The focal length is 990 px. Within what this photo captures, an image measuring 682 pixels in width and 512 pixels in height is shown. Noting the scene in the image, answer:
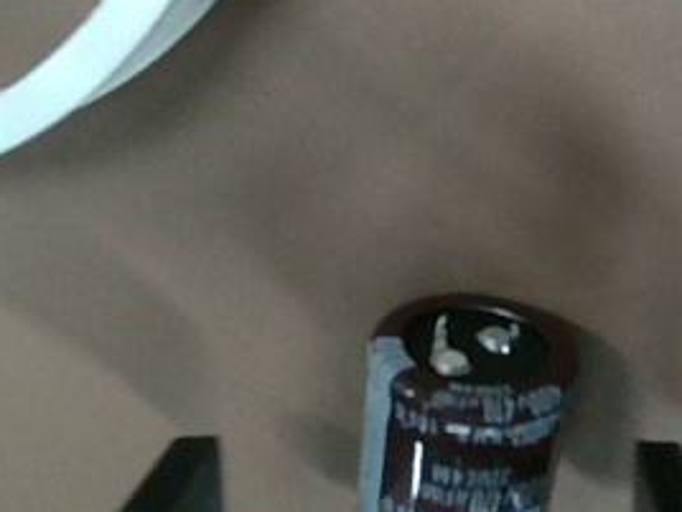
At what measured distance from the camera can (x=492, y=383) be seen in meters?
0.14

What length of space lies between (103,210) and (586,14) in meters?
0.09

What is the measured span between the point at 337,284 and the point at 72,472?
0.230 ft

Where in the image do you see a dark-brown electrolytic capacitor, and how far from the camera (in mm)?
(466, 469), 137 mm

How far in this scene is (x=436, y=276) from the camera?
15.9 cm

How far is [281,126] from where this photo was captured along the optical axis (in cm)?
15.6

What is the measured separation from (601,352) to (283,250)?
5.4cm

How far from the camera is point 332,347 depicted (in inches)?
6.72

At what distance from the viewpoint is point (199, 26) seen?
6.03 inches

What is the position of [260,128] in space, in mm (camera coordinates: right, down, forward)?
(-12, -20, 157)

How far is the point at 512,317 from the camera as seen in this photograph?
15.2 centimetres

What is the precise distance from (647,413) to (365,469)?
4.6 centimetres

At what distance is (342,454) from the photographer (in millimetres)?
180

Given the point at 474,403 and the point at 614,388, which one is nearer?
the point at 474,403

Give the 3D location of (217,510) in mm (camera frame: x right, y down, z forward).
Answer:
(-19, 40, 166)

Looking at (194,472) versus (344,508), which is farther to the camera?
(344,508)

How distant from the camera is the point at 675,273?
147 millimetres
